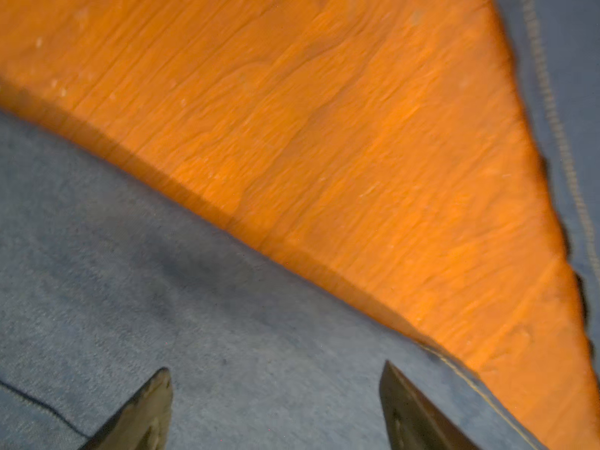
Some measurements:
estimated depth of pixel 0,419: 9.2cm
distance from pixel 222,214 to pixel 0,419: 12.2cm
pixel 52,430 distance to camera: 9.9cm
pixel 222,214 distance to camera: 11.3cm
